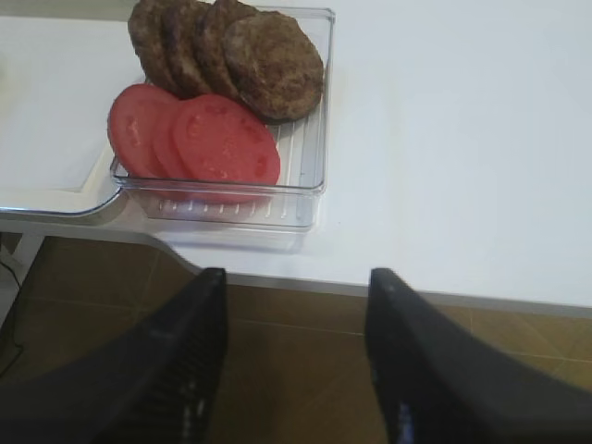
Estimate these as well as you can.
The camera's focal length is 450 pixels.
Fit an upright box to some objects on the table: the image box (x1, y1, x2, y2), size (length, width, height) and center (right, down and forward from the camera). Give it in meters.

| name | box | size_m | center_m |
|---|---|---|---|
| clear plastic tray | [111, 7, 335, 231] | [0.191, 0.133, 0.050] | [-0.041, -0.088, 0.342] |

